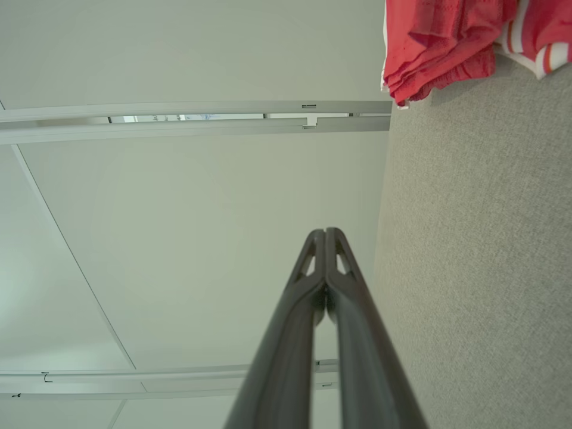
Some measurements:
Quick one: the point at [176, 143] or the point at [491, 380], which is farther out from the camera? the point at [176, 143]
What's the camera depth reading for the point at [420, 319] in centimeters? 32.1 cm
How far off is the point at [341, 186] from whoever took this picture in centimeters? 83.9 cm
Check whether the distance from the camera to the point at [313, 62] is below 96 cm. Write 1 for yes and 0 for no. 1
